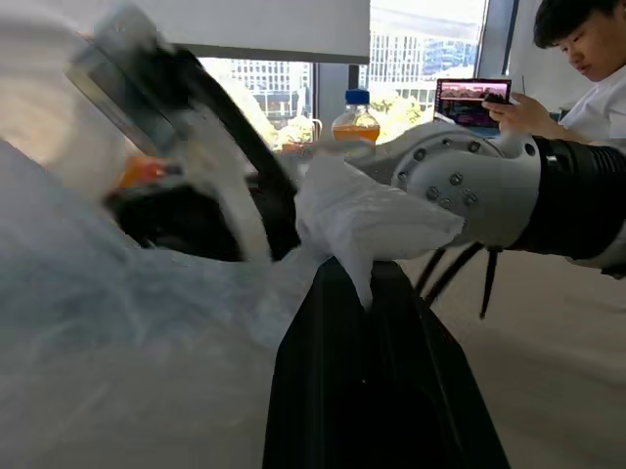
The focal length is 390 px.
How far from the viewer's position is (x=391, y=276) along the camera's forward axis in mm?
73

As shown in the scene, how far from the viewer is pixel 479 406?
0.194 feet

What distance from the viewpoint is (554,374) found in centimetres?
22.0

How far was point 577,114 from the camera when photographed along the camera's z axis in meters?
0.946

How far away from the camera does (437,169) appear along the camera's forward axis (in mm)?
177

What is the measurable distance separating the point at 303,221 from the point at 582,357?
9.02 inches

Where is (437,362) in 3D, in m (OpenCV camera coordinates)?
(0.020, 0.020, 0.062)

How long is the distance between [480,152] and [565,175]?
3.8cm

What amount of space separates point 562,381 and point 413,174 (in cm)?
15.0

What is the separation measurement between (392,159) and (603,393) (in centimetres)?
17.2

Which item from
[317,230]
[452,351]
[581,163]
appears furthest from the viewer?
[581,163]

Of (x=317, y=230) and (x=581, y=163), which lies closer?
(x=317, y=230)

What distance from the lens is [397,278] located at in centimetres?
7.2

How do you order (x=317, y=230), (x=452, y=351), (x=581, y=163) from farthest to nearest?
1. (x=581, y=163)
2. (x=317, y=230)
3. (x=452, y=351)

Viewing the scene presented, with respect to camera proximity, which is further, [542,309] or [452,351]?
[542,309]

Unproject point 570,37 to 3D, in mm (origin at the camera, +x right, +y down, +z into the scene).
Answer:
(628, -488, 930)

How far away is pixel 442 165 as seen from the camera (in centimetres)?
17.7

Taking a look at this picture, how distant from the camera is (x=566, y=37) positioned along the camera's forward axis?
93.1 cm

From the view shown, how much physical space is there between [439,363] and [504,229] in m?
0.141

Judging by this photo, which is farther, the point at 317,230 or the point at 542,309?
the point at 542,309

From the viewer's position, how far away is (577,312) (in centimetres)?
28.1

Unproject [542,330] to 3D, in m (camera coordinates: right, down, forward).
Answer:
(0.156, 0.064, 0.261)
